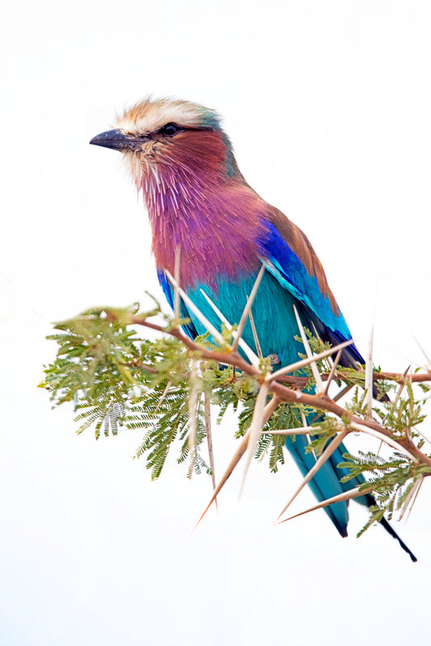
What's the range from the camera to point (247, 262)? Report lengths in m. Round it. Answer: approximately 0.48 metres
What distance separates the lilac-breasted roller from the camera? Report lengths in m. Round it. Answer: approximately 0.48 metres
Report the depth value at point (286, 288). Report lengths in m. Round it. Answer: approximately 0.50 metres
